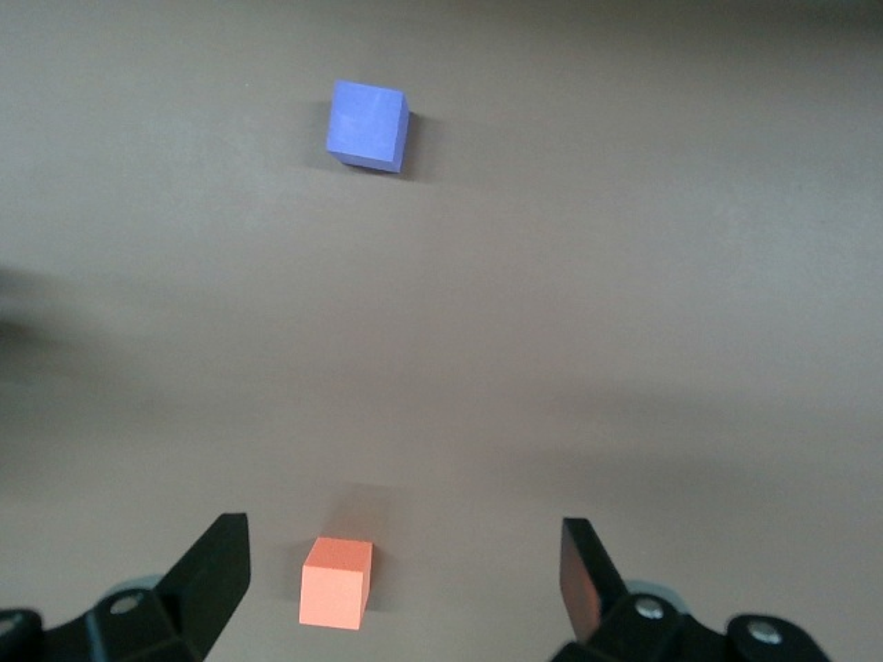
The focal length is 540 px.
the orange block @ (x=335, y=578) physical width: 65 mm
